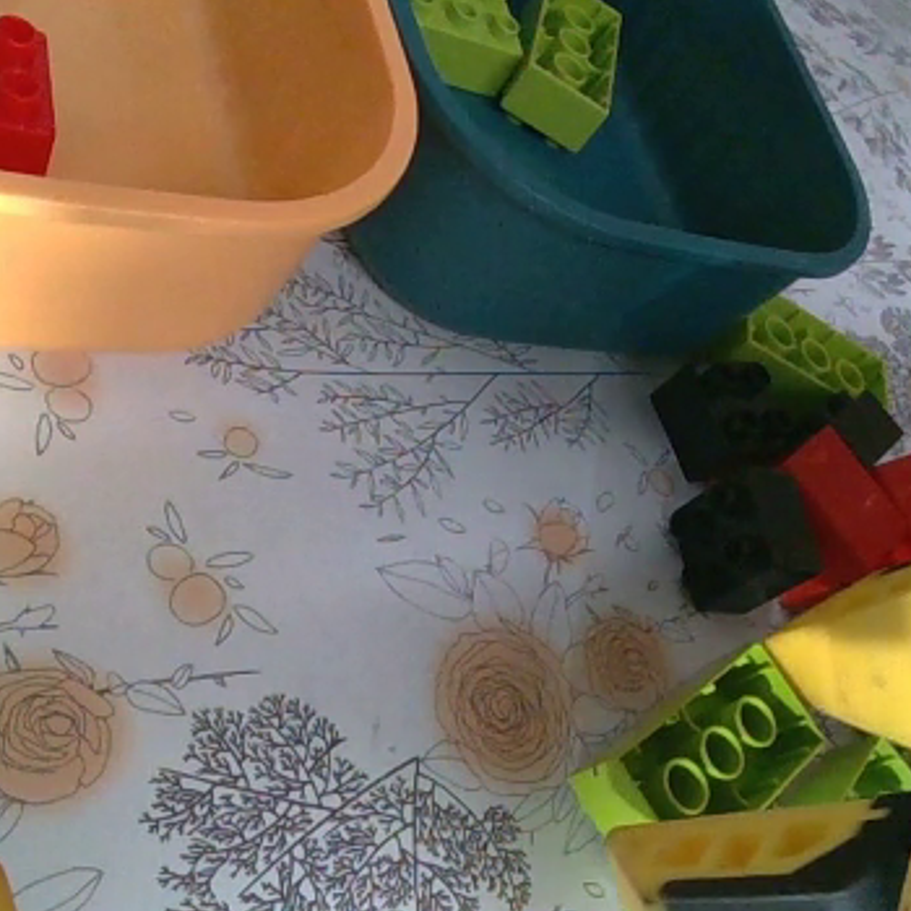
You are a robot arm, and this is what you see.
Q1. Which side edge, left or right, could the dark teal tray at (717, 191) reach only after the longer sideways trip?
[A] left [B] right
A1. A

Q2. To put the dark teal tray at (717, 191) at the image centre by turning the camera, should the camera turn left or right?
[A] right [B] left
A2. A

